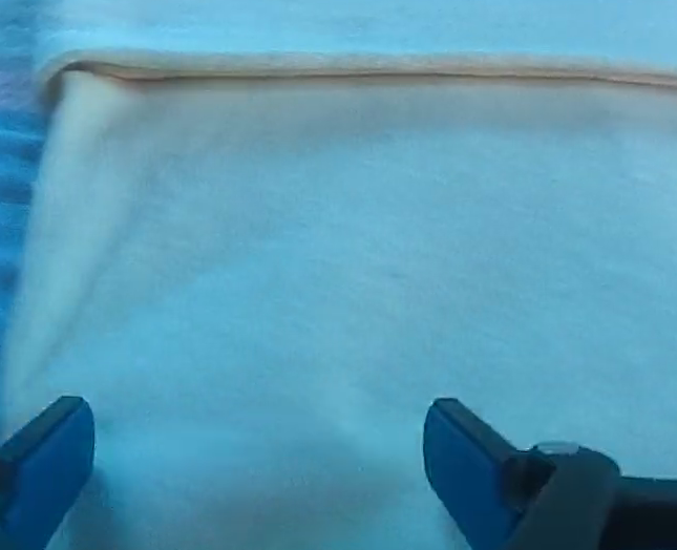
Between the spot at (491,29) and the spot at (462,254), the one lying at greater depth is the spot at (491,29).
The spot at (473,460) is at a depth of 0.125 m.
Between the spot at (76,238) and the spot at (473,460), the distance is 0.123 m.
The distance from the camera to the spot at (216,185) is 0.217 m.
